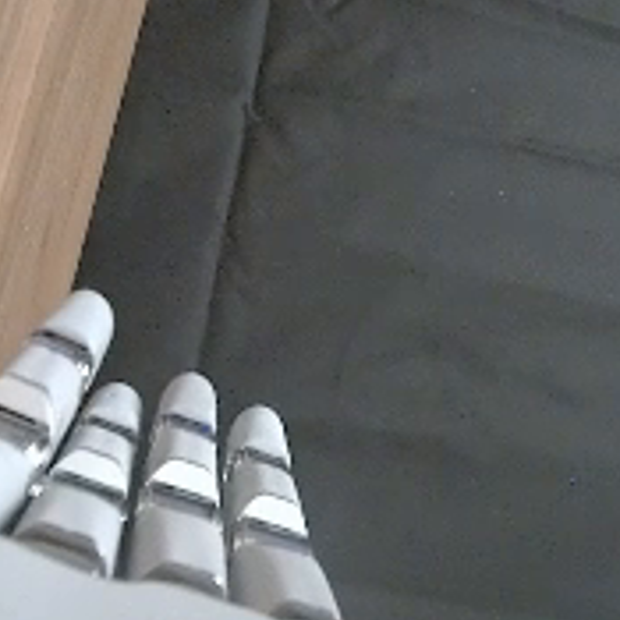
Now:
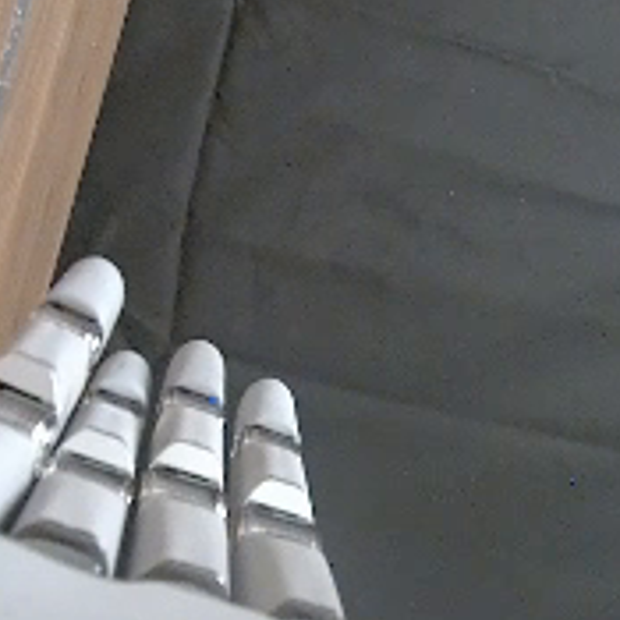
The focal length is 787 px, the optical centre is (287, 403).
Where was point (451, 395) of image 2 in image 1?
[553, 593]
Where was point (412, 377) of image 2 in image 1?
[500, 573]
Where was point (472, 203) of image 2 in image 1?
[561, 344]
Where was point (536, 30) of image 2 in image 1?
out of view
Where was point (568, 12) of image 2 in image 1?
out of view
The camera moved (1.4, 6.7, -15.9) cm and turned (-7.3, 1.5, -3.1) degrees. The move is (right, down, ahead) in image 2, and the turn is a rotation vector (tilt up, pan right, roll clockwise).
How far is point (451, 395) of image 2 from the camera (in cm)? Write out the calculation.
Match in image 1: (553, 593)
Lens distortion: small, but non-square pixels can throw off triangulation
Estimated depth ≈ 71.8 cm
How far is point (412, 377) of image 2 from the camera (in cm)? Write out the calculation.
Match in image 1: (500, 573)
Lens distortion: small, but non-square pixels can throw off triangulation
Estimated depth ≈ 71.1 cm
